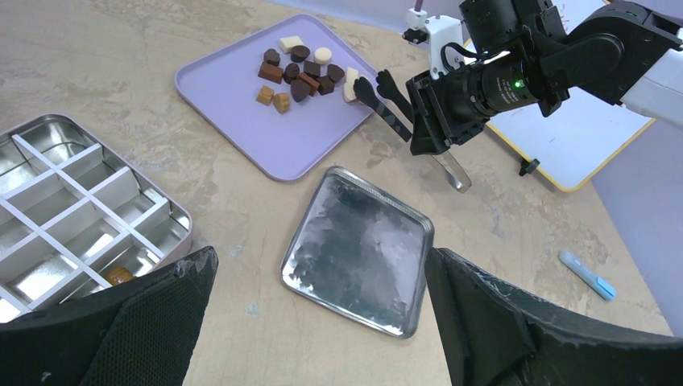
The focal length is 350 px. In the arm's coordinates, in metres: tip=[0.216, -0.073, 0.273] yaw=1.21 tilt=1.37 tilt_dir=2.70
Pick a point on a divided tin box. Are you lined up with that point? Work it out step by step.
Divided tin box: pixel (80, 209)
Spot straight below the gripper: (243, 337)
Offset right in the picture ≈ -0.166 m
Offset up in the picture ≈ 0.091 m
Picture right, in the arm's axes = (cos(yaw), sin(yaw)) = (cos(1.21), sin(1.21)) = (0.353, 0.936)
Picture up, in the arm's axes = (-sin(yaw), cos(yaw)) = (-0.936, 0.353)
Move = offset right * picture right + offset up * picture up = -0.166 * (0.353, 0.936) + 0.091 * (-0.936, 0.353) = (-0.144, -0.123) m
Goal = tip + move = (0.216, -0.073) + (-0.144, -0.123) = (0.072, -0.196) m
Distance to move = sqrt((-0.144)^2 + (-0.123)^2) = 0.189 m
Lined up (within 0.02 m)? 0.189 >= 0.02, so no
